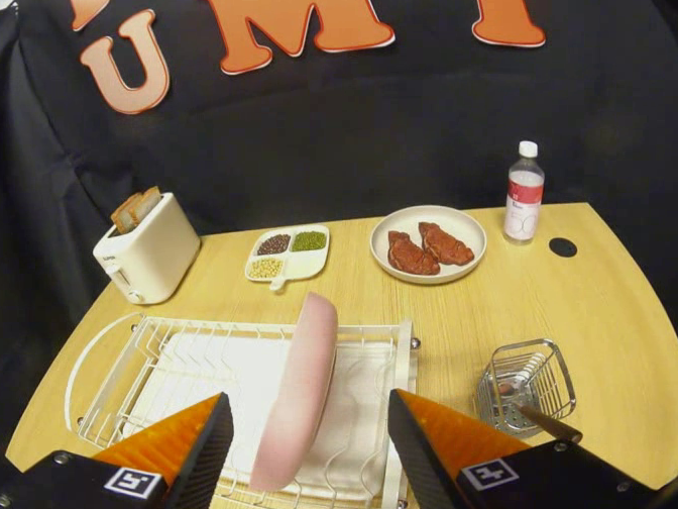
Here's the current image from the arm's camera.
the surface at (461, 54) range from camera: 45.8cm
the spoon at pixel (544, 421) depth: 18.9cm
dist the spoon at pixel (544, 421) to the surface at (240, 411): 32.8cm
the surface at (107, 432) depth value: 31.7cm
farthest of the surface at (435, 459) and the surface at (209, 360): The surface at (209, 360)
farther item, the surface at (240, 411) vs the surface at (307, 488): The surface at (240, 411)
